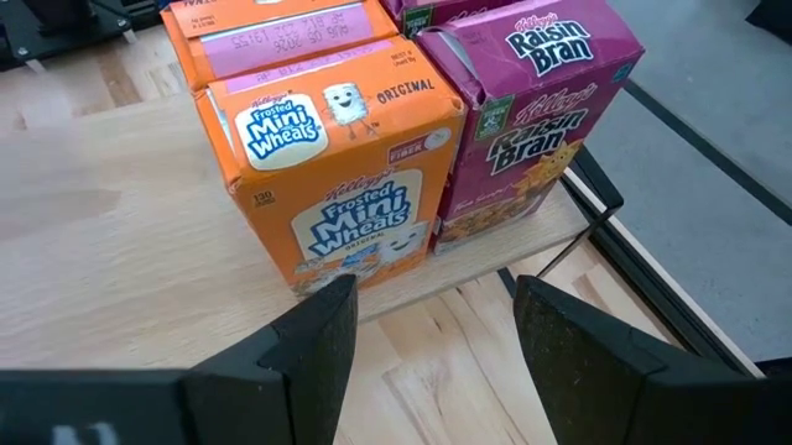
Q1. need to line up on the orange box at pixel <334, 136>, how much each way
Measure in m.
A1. 0.029 left and 0.039 up

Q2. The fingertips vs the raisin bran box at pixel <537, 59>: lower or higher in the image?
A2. lower

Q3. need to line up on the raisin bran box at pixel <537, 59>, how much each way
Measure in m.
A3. 0.036 right and 0.061 up

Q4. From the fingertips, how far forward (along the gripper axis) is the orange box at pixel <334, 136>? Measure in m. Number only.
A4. 0.020

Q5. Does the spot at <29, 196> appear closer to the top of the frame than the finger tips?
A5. yes

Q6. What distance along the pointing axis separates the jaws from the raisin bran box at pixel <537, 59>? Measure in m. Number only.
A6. 0.051

